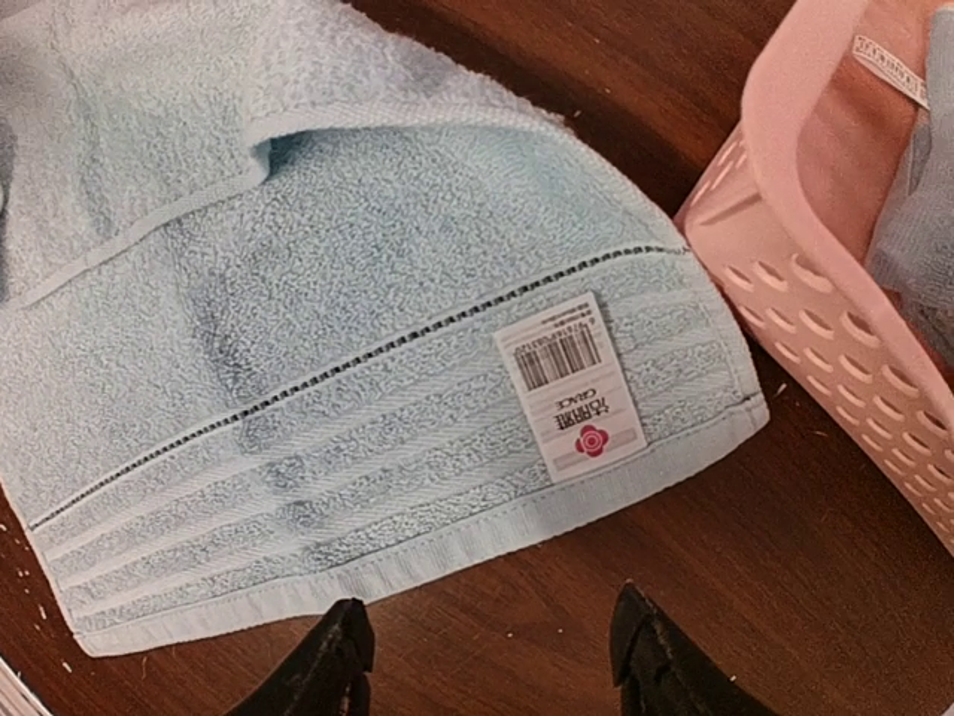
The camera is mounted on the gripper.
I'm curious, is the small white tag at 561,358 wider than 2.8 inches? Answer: No.
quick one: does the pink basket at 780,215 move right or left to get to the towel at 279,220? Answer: Left.
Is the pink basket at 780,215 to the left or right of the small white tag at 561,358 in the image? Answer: Right.
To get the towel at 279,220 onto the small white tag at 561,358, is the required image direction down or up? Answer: Down.
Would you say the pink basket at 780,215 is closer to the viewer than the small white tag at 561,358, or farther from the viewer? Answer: Closer.
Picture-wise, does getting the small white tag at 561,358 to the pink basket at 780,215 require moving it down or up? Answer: Up.
